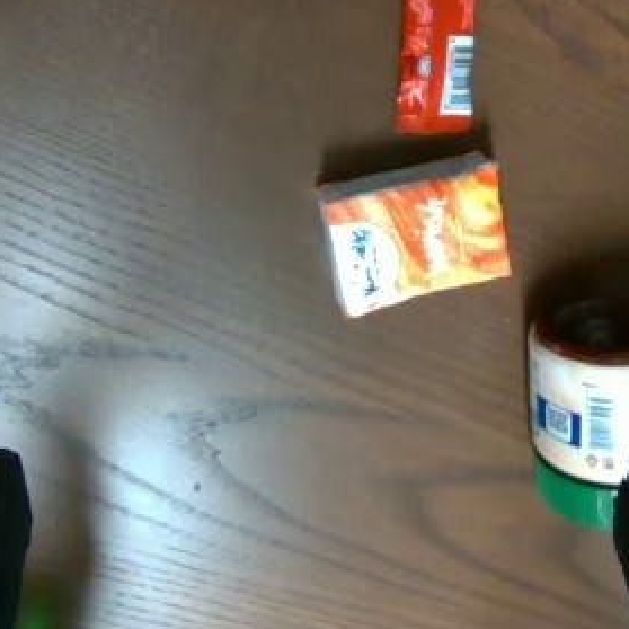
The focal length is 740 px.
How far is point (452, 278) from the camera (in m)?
0.304
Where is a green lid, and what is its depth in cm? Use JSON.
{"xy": [578, 501], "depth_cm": 32.1}
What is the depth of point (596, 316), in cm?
32.6
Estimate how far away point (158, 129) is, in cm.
29.8
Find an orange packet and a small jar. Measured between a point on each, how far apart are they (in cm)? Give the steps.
Orange packet: pixel (413, 219), depth: about 29.3 cm
Small jar: pixel (609, 348), depth: about 30.3 cm
Difference across the image: about 9.9 cm
Depth difference = 30.3 - 29.3 = 1.0 cm
Distance = sqrt(difference across the image^2 + depth difference^2) = sqrt(9.9^2 + 1.0^2) = 10.0 cm
